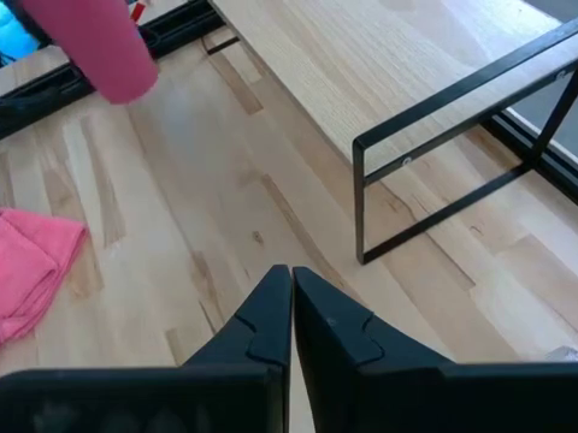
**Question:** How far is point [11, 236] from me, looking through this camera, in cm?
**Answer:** 44.7 centimeters

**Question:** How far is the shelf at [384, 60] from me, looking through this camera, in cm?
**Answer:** 31.3 centimeters

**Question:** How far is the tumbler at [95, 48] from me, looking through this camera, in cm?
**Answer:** 32.6 centimeters

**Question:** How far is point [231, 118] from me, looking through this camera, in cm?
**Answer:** 51.6 centimeters

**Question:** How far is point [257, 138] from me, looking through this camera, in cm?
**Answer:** 49.2 centimeters

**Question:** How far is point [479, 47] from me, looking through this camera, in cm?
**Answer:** 30.6 centimeters

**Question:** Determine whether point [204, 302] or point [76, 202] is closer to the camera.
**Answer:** point [204, 302]

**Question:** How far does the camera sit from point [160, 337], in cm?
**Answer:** 38.4 centimeters

